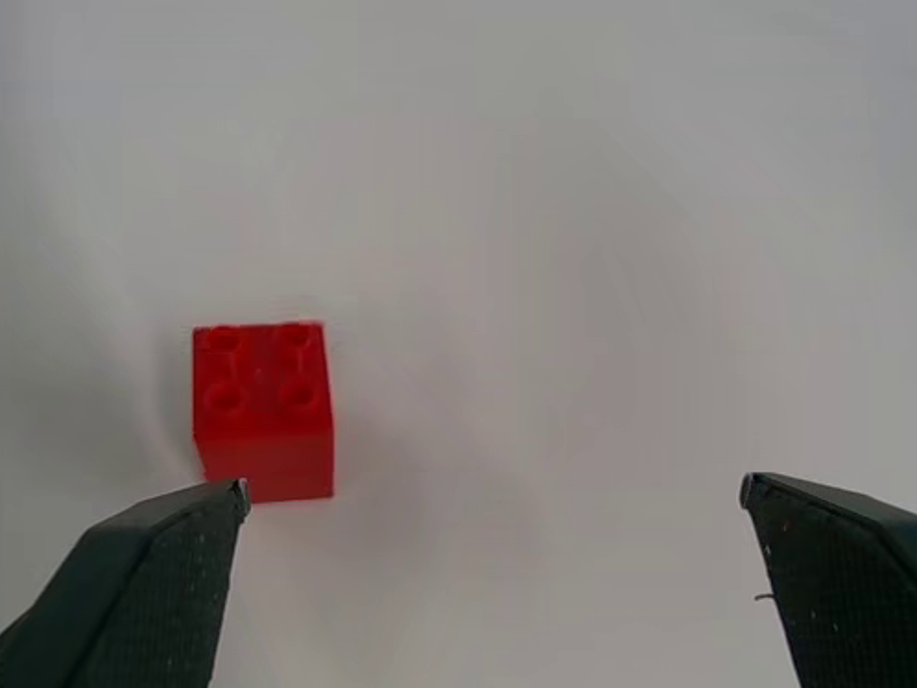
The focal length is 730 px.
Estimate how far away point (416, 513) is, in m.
0.188
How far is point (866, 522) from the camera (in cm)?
7.5
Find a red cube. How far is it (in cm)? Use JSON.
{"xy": [262, 408], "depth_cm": 15.0}
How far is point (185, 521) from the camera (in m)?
0.081
